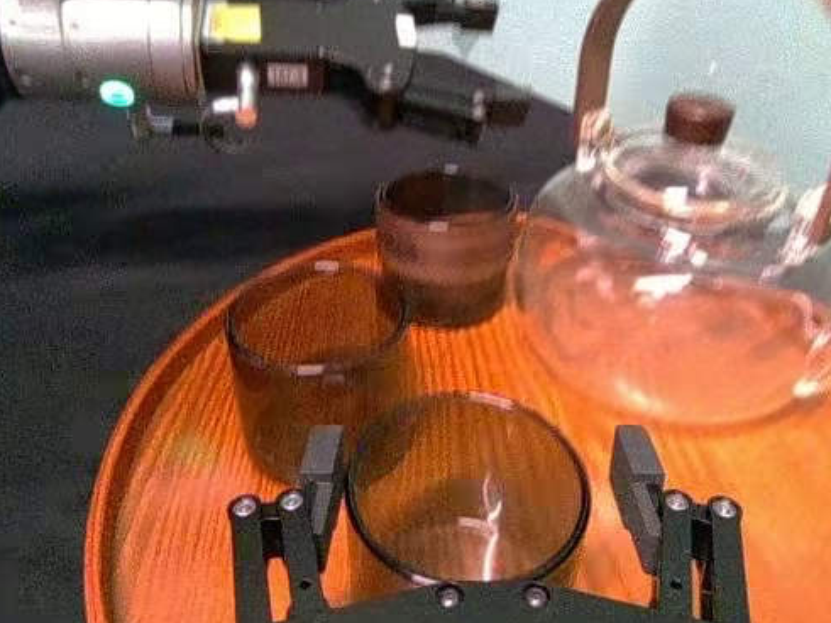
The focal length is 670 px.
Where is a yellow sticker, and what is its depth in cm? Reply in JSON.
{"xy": [236, 22], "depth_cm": 30.3}
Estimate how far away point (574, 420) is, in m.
0.280
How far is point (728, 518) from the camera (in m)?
0.148
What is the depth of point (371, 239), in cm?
38.5
